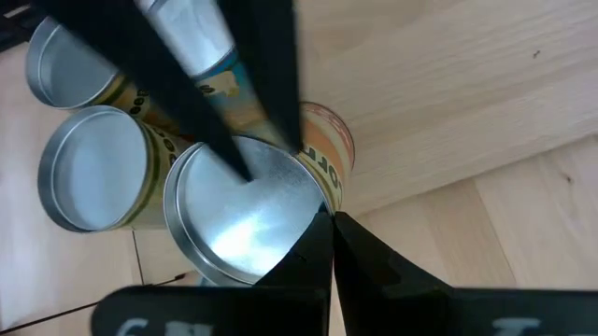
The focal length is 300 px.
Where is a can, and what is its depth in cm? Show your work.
Position in the image: (108, 155)
Edges: (90, 232), (126, 114)
Size in pixels = √((126 − 90)² + (232 − 114)²) = 123 px
True size ≈ 6.4 cm
Depth = focal length × true size ÷ size in pixels = 300 × 6.4 ÷ 123 = 15.6 cm
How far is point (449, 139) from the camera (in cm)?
21.6
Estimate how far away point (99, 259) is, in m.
0.308
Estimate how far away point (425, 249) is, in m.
0.246
